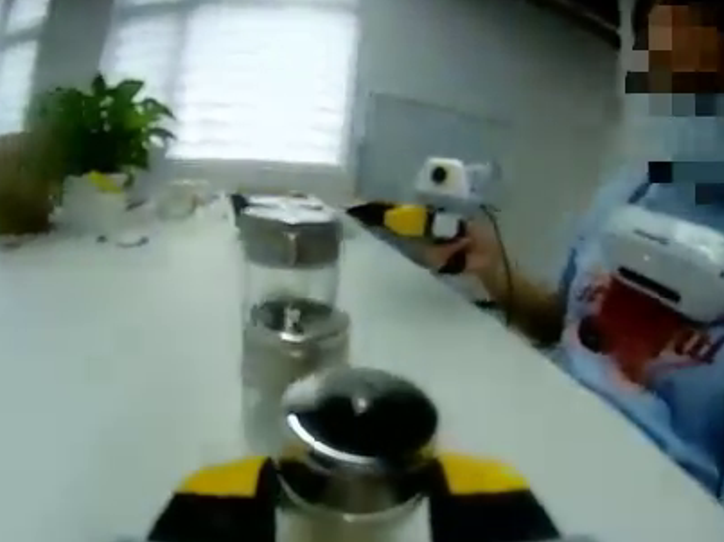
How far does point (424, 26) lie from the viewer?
2177 millimetres

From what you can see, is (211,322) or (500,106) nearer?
(211,322)

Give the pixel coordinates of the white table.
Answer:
(2, 442)

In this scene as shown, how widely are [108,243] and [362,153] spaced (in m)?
1.70

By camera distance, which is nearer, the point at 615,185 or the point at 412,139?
the point at 615,185

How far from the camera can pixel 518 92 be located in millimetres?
2395

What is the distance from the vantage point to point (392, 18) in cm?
213.1

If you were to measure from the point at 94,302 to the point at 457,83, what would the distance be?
257.9cm

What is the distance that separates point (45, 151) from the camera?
1.797 feet

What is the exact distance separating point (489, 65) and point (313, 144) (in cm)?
141.3

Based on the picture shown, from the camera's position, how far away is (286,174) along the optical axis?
2.29 meters

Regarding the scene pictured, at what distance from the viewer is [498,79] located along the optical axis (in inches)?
92.60

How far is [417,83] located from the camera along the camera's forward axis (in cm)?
227.8

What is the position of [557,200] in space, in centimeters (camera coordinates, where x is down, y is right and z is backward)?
(-58.6, 156.6, -267.6)

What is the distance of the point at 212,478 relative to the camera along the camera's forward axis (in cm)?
9.0

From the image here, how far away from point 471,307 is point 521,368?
0.16 metres

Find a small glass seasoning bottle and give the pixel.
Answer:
[351, 438]

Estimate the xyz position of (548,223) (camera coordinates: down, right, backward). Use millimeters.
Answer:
(-395, 1488, -2710)

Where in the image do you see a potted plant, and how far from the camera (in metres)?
(92,146), 0.629 metres

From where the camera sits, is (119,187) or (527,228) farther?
(527,228)
